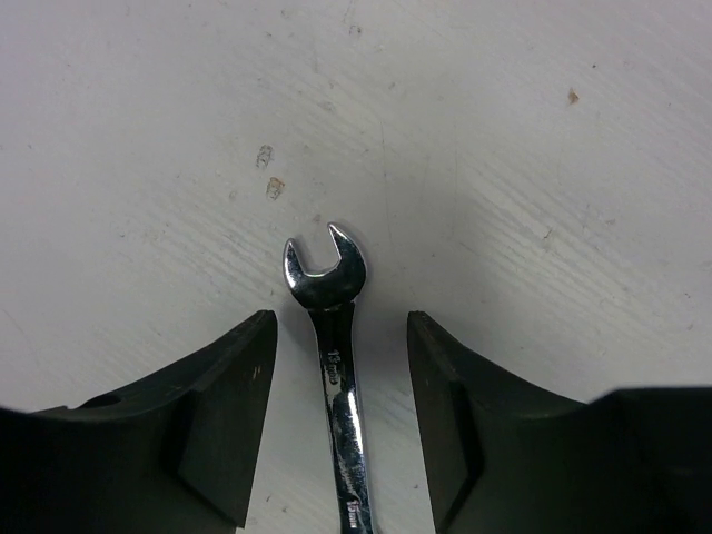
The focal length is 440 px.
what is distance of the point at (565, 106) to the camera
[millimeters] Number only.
125
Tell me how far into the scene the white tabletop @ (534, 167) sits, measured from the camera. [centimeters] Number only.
13.0
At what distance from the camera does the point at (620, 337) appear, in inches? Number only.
5.4
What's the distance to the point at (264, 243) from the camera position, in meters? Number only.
0.147
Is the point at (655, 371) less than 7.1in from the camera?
yep
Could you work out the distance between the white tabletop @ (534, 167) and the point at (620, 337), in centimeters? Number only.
6.1
